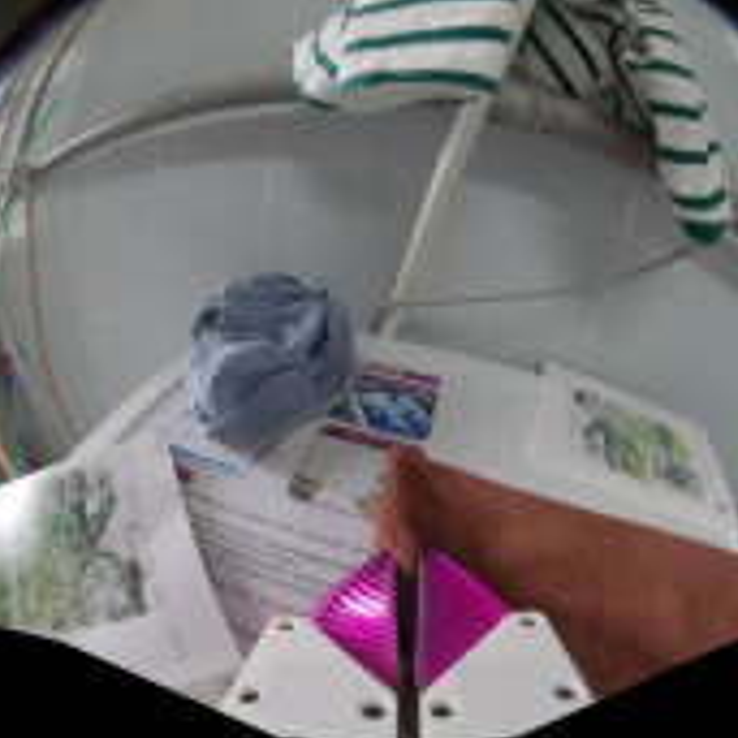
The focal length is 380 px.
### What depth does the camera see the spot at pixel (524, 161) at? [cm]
31.6

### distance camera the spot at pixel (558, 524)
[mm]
191

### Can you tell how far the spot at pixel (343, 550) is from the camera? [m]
0.190

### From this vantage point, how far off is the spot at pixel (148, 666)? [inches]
4.1

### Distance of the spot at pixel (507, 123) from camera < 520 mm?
yes

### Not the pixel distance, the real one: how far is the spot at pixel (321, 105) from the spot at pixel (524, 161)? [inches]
8.1

